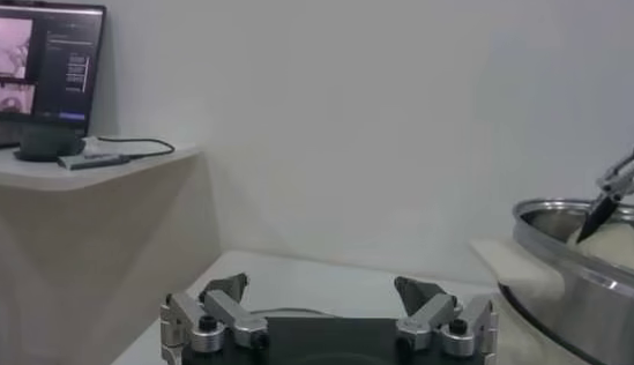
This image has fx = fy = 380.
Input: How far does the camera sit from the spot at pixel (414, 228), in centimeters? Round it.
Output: 71 centimeters.
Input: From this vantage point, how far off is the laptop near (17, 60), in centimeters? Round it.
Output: 73 centimeters.
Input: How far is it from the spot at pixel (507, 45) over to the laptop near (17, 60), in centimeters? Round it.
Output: 91 centimeters.
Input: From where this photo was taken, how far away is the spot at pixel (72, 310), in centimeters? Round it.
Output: 85 centimeters.
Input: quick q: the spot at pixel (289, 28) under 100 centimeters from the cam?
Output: Yep.
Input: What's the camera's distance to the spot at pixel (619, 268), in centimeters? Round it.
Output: 25 centimeters.
